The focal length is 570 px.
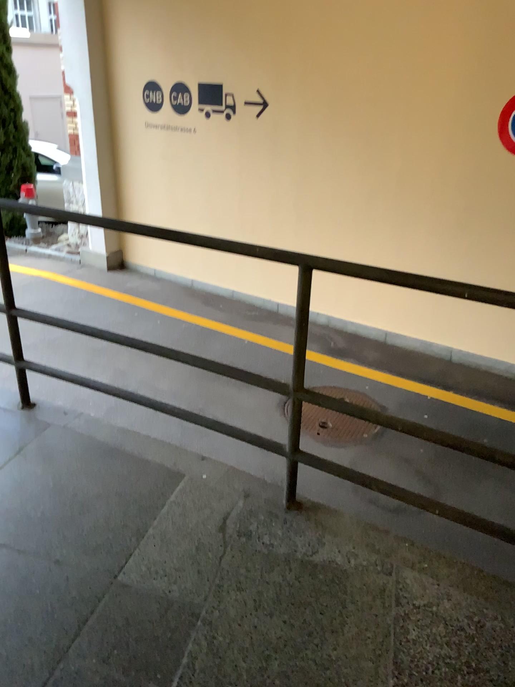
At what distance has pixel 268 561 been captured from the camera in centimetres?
181

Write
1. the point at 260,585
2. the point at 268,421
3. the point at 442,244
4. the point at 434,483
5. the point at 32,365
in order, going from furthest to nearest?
1. the point at 442,244
2. the point at 268,421
3. the point at 434,483
4. the point at 32,365
5. the point at 260,585

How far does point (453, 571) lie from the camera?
5.97 feet

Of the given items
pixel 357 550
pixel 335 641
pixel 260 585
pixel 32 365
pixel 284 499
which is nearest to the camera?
pixel 335 641

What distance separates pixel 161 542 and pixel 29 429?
36.5 inches

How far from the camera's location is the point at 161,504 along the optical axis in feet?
6.69

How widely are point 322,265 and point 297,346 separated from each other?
0.28m

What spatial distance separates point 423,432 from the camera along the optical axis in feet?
5.52

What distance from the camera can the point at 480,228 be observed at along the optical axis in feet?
15.4

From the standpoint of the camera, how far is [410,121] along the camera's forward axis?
4.76m

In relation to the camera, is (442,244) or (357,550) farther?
(442,244)

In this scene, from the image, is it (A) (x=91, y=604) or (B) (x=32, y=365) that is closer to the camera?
(A) (x=91, y=604)

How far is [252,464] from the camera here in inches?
136

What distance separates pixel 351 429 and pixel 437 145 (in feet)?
7.97

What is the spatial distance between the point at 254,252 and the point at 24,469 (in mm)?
1253

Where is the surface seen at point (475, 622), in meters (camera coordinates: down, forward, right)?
(0.83, 1.64, 0.63)

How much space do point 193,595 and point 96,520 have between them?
47 cm

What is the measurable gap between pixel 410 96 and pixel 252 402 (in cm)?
284

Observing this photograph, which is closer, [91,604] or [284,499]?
[91,604]

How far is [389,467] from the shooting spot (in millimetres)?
3695

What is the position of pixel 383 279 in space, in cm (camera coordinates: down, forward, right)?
(-16, 156, 35)

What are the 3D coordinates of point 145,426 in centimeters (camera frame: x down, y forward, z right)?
(60, 378, -74)

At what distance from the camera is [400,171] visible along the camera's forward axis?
16.2 feet
